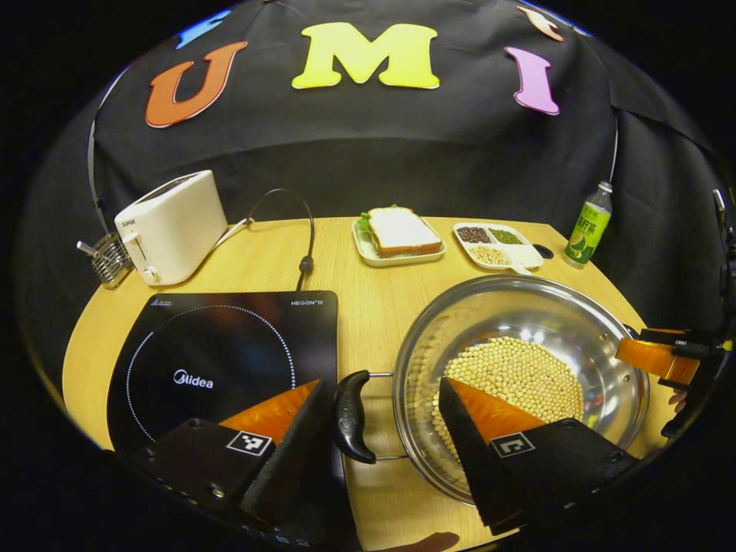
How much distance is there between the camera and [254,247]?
414mm

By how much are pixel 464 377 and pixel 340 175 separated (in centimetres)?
51.9

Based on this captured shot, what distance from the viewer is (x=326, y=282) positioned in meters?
0.331

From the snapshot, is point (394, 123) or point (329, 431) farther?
point (394, 123)

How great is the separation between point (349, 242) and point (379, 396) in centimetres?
29.7

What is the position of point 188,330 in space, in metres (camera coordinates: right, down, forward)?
(-0.193, 0.064, 0.204)

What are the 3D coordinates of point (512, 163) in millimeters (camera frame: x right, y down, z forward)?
(375, -345, 505)

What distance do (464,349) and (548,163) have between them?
0.655 meters

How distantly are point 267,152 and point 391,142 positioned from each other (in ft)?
0.932

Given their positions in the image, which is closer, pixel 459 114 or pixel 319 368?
pixel 319 368

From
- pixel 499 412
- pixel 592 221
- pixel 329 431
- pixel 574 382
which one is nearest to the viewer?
pixel 499 412

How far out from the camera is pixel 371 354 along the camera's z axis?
0.234m

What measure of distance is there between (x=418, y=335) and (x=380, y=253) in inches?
8.19

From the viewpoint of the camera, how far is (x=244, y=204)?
0.529 m

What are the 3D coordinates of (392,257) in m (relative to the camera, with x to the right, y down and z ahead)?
(0.036, -0.030, 0.361)

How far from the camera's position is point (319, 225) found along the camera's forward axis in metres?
0.483

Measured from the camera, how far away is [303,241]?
43.0 centimetres

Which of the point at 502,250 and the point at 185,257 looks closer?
the point at 185,257

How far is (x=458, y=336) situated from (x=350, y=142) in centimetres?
50.0

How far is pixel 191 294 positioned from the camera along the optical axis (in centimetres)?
25.2

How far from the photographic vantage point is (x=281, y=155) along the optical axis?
47.3cm

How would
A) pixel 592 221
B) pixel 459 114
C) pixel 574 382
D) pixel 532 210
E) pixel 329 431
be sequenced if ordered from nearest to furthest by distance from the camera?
pixel 329 431, pixel 574 382, pixel 592 221, pixel 459 114, pixel 532 210

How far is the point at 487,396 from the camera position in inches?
4.31
